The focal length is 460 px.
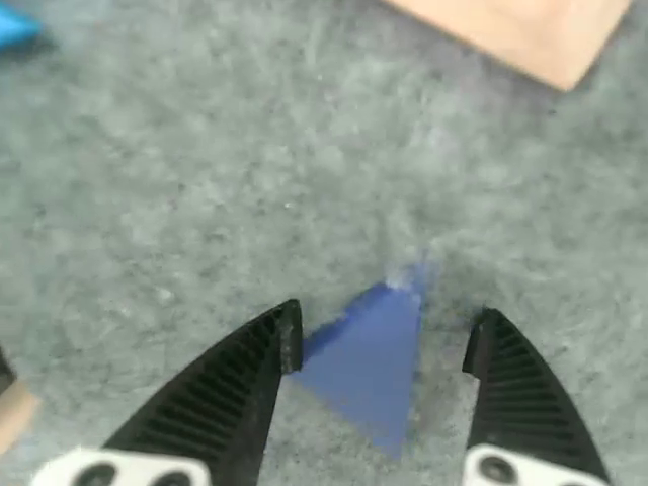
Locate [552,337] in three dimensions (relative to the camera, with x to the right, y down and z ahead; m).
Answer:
(0.068, 0.029, 0.135)

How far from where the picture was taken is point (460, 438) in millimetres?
155

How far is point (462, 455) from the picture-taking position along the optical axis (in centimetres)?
15.9

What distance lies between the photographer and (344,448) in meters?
0.157

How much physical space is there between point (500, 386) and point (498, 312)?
0.033 m

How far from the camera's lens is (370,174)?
0.112 m

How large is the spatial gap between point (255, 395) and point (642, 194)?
0.349 ft

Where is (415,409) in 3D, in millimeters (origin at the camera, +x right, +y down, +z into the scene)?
(31, 56, 149)

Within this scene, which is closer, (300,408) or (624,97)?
(624,97)

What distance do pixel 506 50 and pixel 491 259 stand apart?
0.053 metres

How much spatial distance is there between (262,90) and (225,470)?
0.249 ft

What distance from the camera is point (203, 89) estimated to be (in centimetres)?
10.2

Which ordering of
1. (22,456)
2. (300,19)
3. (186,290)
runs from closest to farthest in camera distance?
(300,19), (186,290), (22,456)

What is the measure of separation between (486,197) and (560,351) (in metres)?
0.058

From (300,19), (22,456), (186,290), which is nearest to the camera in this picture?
(300,19)

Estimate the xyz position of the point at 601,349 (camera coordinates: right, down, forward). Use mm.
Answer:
(84, 33, 137)

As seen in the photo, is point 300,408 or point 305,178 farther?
point 300,408

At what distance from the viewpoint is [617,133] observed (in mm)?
108

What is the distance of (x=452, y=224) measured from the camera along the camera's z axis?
4.66 inches

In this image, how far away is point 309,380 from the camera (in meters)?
0.140

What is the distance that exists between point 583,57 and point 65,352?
6.06 inches

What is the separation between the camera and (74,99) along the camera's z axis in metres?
0.104

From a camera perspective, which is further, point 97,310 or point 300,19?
point 97,310
